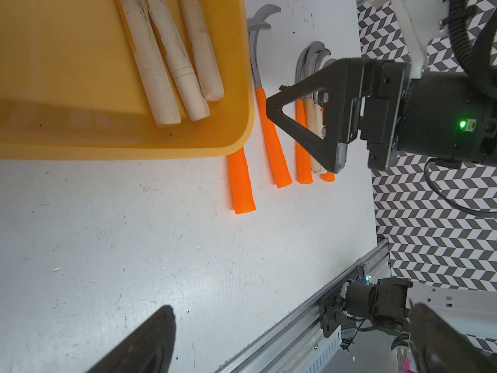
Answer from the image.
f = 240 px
1. If the photo were read like a map with north at the top, which of the orange-handled sickle near (240, 181) or the pale wood handle near (191, 8) would be further south? Answer in JSON.
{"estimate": "the orange-handled sickle"}
2. Reading the picture as a north-up map, is the pale wood handle near (191, 8) further north than the orange-handled sickle near (240, 181)? Answer in JSON.
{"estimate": "yes"}
3. I want a half-size crop that excludes the part of the shallow yellow tray near (33, 90). Which half do I discard, left or right? Answer in JSON.
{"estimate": "left"}
